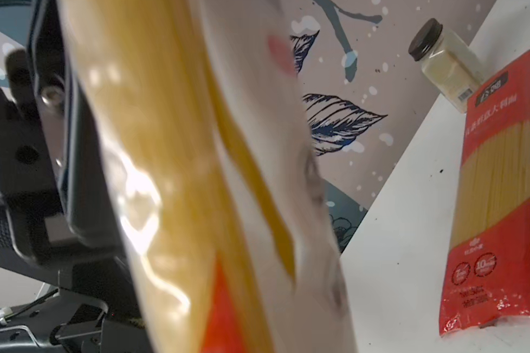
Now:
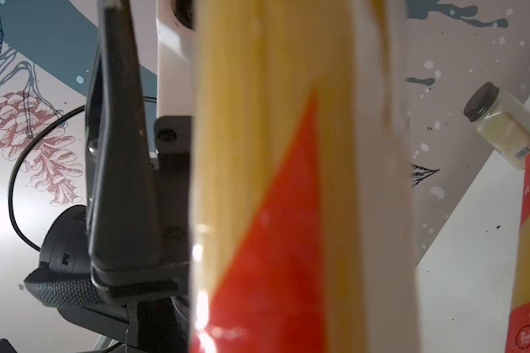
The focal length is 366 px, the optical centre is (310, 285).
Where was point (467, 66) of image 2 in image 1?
[414, 3]
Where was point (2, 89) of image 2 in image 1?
out of view
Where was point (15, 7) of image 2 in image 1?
out of view
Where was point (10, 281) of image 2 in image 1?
out of view
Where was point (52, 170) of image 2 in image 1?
out of view
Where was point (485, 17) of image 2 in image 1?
out of view
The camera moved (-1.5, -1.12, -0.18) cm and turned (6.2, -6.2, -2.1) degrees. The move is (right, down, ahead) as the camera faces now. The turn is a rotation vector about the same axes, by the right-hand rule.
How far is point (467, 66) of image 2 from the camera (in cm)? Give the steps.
In image 1: (414, 3)
Lens distortion: small, but non-square pixels can throw off triangulation
Estimated depth: about 60.6 cm
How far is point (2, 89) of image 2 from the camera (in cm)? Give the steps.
In image 1: out of view, so can't triangulate
Estimated depth: about 54.5 cm
